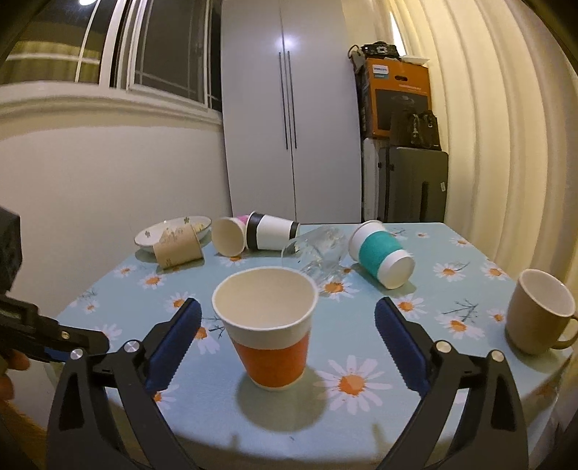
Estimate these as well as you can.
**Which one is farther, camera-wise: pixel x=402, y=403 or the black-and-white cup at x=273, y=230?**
the black-and-white cup at x=273, y=230

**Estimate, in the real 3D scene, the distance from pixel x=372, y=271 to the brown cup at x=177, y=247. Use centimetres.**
about 32.7 centimeters

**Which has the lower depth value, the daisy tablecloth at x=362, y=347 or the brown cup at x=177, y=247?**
the daisy tablecloth

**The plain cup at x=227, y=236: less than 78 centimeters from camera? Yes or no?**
yes

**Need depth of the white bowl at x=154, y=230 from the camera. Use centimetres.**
about 53.9 centimeters

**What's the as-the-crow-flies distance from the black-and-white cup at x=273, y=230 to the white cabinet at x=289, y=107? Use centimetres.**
about 138.3 centimeters

